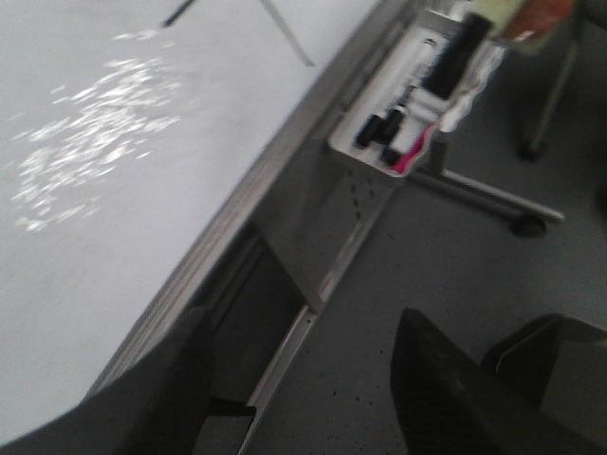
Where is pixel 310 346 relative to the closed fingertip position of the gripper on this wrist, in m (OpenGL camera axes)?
(0.015, -0.278, -0.938)

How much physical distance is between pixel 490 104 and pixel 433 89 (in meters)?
1.19

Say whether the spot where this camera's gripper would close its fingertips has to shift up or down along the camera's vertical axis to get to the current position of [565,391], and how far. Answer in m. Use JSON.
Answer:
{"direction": "down", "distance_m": 0.242}

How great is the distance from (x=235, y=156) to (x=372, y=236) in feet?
2.95

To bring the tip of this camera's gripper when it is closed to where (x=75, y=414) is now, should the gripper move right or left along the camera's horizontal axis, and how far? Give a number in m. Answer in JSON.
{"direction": "left", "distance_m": 0.033}

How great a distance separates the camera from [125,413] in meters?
0.07

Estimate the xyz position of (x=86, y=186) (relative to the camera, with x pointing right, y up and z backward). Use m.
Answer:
(-0.109, 0.011, -0.235)

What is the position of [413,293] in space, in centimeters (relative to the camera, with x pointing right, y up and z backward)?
(25.1, -19.4, -107.1)

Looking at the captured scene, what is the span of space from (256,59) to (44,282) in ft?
0.55

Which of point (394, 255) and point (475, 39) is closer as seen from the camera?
point (475, 39)

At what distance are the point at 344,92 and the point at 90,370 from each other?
8.91 inches

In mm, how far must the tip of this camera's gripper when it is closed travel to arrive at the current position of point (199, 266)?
160

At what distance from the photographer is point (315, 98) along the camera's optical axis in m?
0.30

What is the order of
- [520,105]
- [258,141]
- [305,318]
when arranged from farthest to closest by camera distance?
[520,105]
[305,318]
[258,141]

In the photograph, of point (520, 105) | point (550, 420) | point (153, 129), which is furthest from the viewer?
point (520, 105)

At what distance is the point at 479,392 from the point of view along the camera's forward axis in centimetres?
7.7

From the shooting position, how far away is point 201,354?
0.10 meters

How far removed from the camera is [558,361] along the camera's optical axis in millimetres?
786

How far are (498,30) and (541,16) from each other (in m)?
0.01

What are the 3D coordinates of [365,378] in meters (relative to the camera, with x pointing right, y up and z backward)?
(0.132, -0.365, -1.007)

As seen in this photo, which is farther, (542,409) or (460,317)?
(460,317)

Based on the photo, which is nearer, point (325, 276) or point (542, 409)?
point (325, 276)

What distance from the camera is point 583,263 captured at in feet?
3.42

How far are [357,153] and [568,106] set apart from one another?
994mm

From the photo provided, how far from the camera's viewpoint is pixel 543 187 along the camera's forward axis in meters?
1.13

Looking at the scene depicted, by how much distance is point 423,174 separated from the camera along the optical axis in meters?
1.19

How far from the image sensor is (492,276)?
105.9cm
